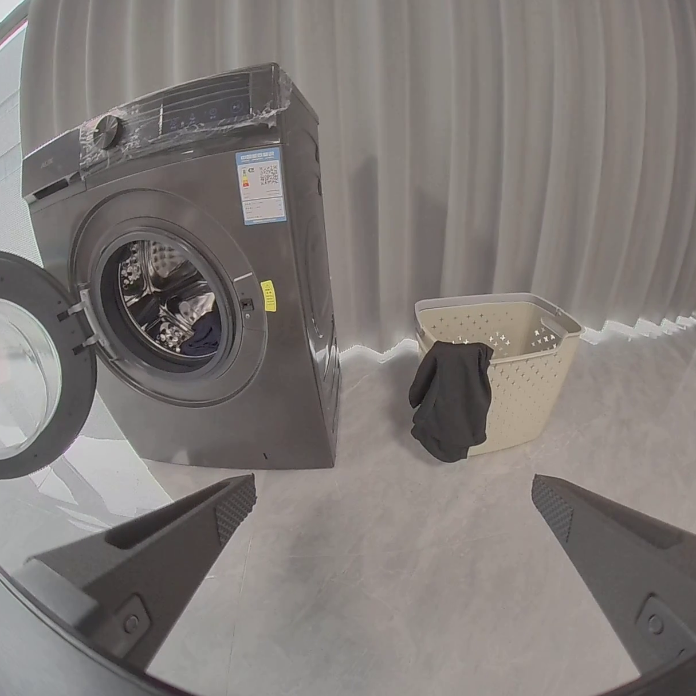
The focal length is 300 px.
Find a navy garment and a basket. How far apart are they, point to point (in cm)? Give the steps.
Navy garment: at (448, 394), depth ~ 56.2 cm
Basket: at (532, 337), depth ~ 81.9 cm
Difference across the image ~ 32.4 cm
Depth difference = 81.9 - 56.2 = 25.7 cm
Straight-line distance = sqrt(difference across the image**2 + depth difference**2) = sqrt(32.4**2 + 25.7**2) = 41.4 cm
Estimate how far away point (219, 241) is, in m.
0.432
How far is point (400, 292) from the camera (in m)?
1.139
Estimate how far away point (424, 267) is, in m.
1.084
